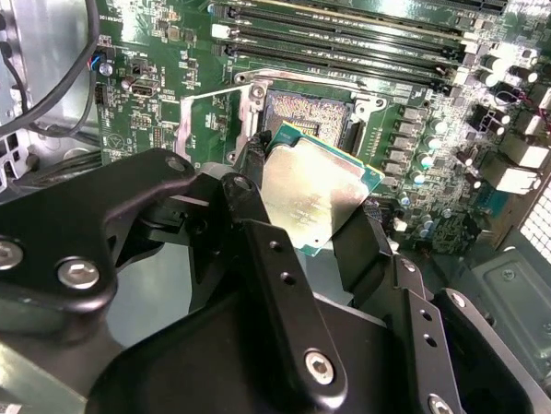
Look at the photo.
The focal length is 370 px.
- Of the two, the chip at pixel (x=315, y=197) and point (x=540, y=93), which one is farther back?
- The farther one is point (x=540, y=93).
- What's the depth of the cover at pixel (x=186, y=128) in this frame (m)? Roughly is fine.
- The cover at pixel (x=186, y=128) sits about 0.26 metres away.
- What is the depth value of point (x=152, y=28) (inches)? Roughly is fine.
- 9 inches from the camera.
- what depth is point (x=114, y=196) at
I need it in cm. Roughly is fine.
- It's roughly 9 centimetres from the lens.
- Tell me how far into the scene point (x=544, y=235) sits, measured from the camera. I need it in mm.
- Maybe 235 millimetres.
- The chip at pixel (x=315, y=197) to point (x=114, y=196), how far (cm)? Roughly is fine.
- Roughly 8 centimetres.
